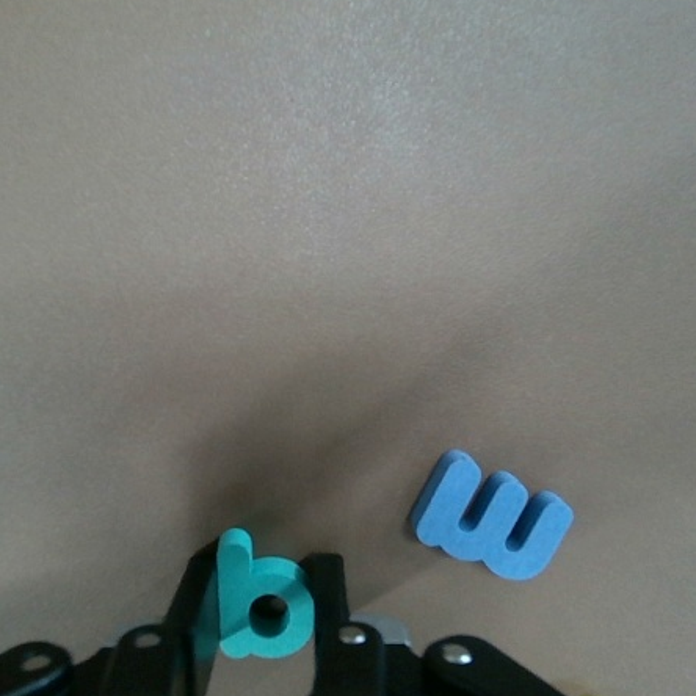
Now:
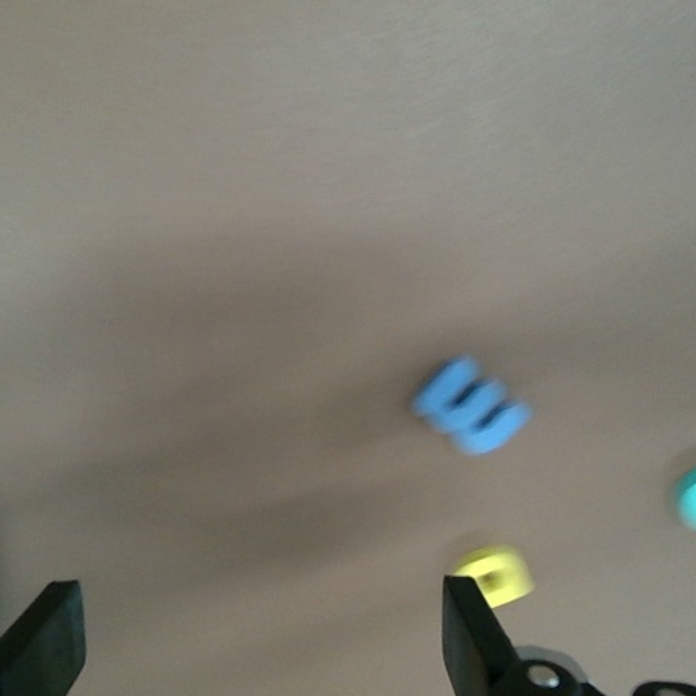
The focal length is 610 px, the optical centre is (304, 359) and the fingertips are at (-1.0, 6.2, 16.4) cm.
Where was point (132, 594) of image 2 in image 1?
out of view
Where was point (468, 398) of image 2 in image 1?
[488, 507]
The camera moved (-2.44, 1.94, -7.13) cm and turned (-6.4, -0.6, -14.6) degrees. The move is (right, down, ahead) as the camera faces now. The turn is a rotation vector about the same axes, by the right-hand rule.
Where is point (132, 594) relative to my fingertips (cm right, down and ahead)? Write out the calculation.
Match in image 1: out of view, so can't triangulate
Depth by eye ≈ 25.9 cm
Right of the camera ≈ -7.4 cm
Down from the camera ≈ 10.1 cm
Offset = (right, down, depth) - fingertips = (-7.4, 10.1, 25.9) - (-1.0, 6.2, 16.4) = (-6.4, 3.9, 9.5) cm
Between the fingers? no
